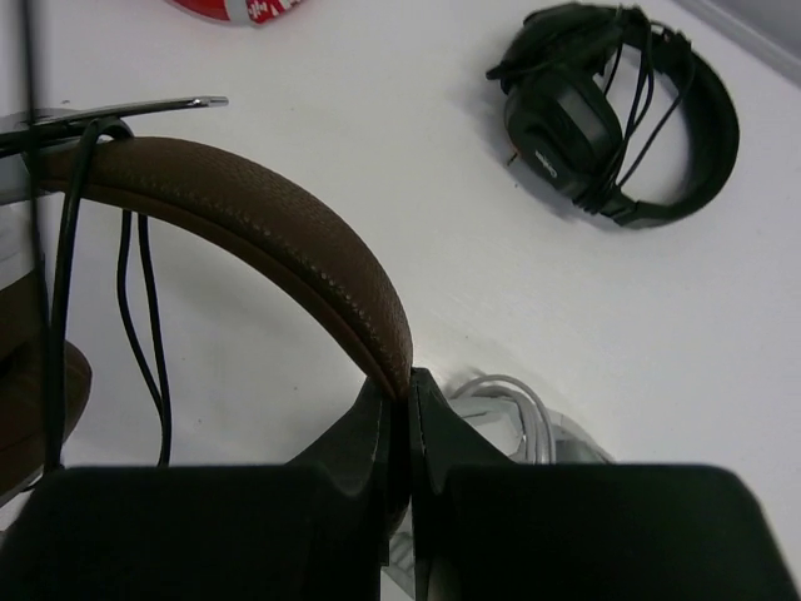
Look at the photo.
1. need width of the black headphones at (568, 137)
approx. 7.4 inches
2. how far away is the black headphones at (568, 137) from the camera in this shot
approx. 12.8 inches
